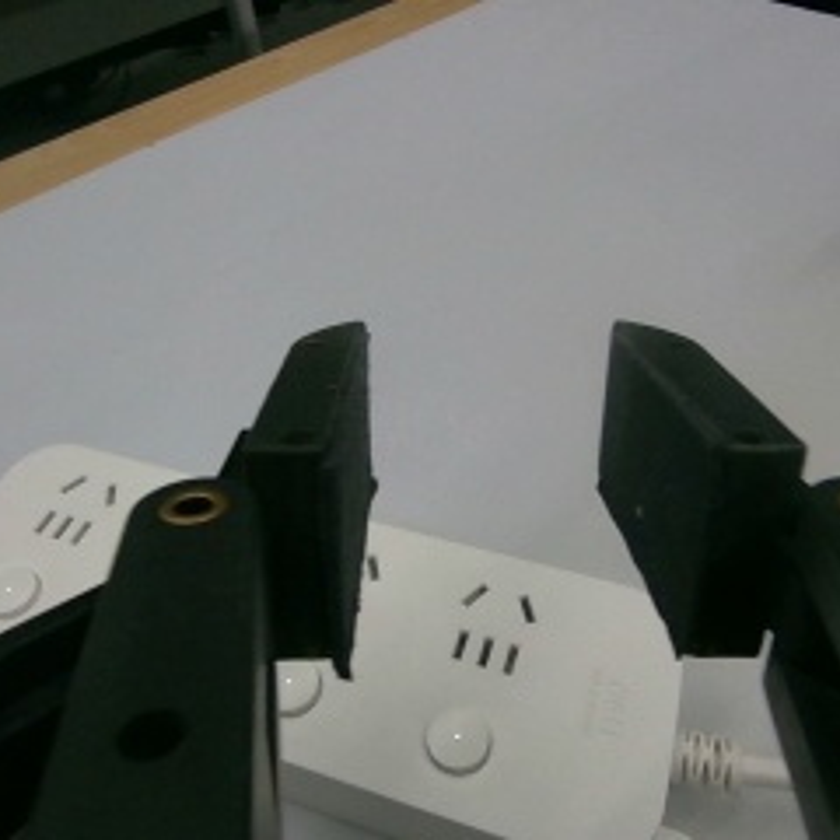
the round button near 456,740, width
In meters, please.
0.014m.
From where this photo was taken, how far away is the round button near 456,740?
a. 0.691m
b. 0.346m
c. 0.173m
c
